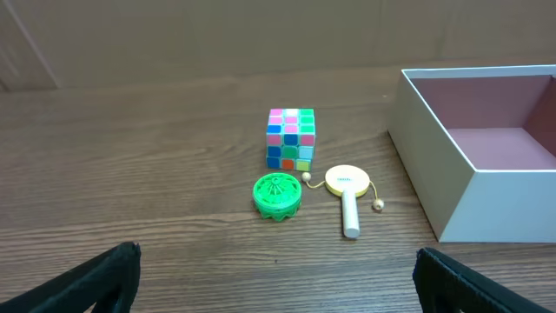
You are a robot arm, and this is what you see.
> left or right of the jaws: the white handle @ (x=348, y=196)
right
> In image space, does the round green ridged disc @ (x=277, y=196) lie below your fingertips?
no
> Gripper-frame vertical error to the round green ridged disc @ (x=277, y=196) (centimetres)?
down 9.4cm
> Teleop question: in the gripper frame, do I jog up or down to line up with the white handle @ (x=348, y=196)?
down
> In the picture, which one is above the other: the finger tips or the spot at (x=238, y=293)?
the finger tips
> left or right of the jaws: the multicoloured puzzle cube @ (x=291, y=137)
right
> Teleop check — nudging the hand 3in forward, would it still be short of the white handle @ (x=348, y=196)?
yes
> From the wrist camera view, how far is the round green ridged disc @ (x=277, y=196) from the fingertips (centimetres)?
roughly 20.1cm
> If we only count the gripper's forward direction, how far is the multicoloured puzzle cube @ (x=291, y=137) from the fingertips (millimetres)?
roughly 232mm
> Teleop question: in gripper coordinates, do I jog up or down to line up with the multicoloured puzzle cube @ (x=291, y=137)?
down
